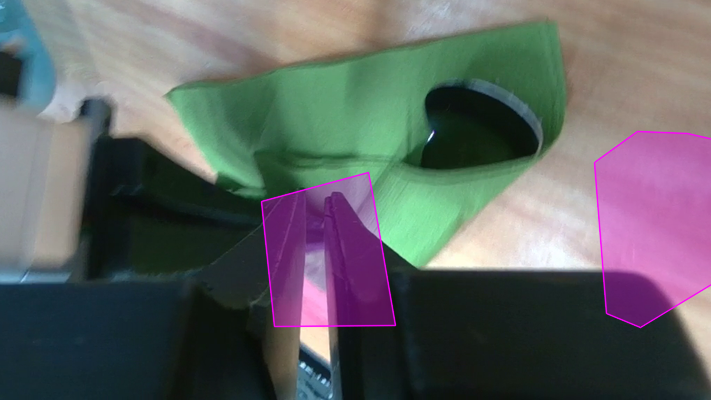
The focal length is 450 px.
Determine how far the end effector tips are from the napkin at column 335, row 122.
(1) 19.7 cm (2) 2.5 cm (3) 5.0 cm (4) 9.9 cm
3
